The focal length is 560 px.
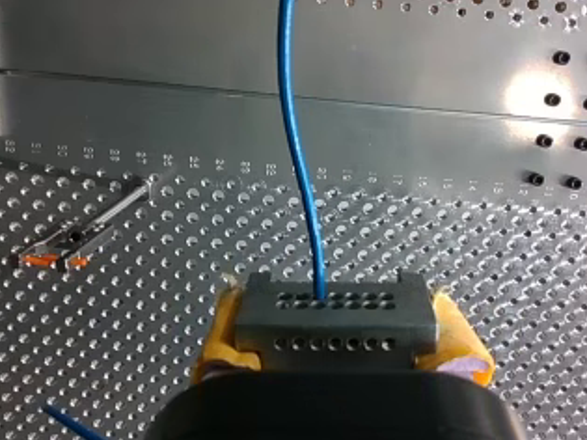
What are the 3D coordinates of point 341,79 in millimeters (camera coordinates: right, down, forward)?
(36, -105, 419)

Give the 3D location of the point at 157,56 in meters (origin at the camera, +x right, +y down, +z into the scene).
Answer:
(-0.099, -0.119, 0.421)

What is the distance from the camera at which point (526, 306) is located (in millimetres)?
463

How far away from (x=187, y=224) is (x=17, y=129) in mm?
143

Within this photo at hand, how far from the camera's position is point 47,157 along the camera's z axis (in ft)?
1.467

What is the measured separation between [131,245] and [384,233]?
0.206 meters

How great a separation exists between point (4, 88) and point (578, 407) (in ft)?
1.779

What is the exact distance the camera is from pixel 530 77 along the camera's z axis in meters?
0.411

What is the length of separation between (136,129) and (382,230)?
206mm

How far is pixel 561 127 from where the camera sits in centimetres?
42.0

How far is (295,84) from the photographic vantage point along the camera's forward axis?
0.422 m

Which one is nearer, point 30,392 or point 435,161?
point 435,161

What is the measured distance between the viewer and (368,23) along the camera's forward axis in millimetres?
407

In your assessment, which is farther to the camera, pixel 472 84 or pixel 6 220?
pixel 6 220

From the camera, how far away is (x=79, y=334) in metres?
0.490

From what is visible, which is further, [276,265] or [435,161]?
[276,265]

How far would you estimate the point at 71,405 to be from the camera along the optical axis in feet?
1.678
